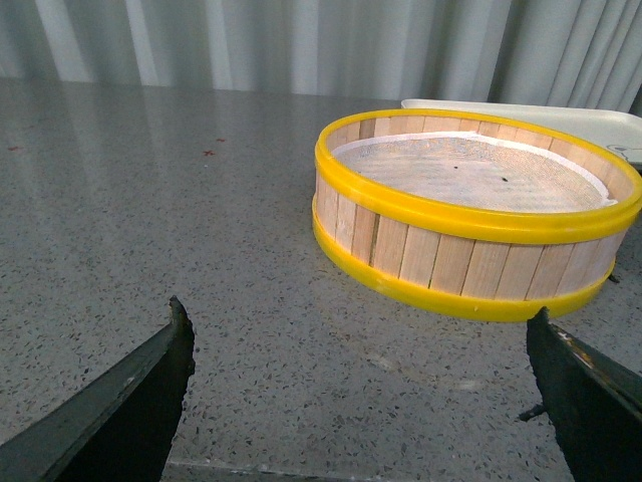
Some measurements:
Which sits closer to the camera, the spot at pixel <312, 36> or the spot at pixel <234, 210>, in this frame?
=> The spot at pixel <234, 210>
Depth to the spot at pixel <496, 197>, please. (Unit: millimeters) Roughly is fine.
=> About 306 millimeters
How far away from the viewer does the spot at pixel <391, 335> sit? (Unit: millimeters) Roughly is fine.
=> About 215 millimeters
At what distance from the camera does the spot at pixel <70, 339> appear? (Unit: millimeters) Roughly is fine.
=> About 204 millimeters
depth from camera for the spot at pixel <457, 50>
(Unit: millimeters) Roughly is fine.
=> About 682 millimeters
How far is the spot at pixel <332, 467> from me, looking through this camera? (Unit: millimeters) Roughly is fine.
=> About 153 millimeters
